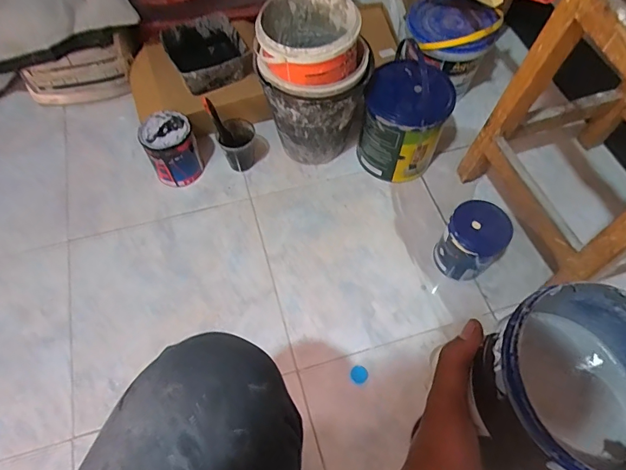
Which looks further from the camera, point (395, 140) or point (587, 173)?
point (587, 173)

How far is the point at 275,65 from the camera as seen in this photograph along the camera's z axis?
0.746m

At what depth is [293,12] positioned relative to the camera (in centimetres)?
81.0

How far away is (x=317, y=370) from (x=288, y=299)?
0.144 metres

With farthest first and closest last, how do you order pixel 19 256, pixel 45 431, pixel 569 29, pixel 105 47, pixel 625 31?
1. pixel 105 47
2. pixel 19 256
3. pixel 45 431
4. pixel 569 29
5. pixel 625 31

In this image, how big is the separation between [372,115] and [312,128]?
121mm

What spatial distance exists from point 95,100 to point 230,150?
0.374 metres

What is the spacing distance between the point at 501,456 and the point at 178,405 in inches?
9.30

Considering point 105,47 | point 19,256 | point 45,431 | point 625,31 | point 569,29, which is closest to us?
point 625,31

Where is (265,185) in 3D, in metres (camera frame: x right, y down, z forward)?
(-0.107, -0.109, 0.966)

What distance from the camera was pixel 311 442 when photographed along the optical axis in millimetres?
719

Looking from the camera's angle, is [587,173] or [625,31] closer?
[625,31]

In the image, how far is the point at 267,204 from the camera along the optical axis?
944mm

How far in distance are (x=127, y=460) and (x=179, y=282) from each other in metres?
0.528

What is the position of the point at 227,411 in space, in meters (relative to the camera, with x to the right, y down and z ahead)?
(-0.065, 0.134, 0.328)

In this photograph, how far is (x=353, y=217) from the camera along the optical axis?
93.8 centimetres

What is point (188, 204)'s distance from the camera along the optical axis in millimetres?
930

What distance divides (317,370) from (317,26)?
659 mm

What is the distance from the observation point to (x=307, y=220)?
933mm

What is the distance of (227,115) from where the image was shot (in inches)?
35.63

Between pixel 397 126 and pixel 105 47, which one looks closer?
pixel 397 126

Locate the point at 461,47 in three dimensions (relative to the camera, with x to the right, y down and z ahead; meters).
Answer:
(0.321, -0.406, 0.938)

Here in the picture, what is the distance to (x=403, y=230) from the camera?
2.997ft
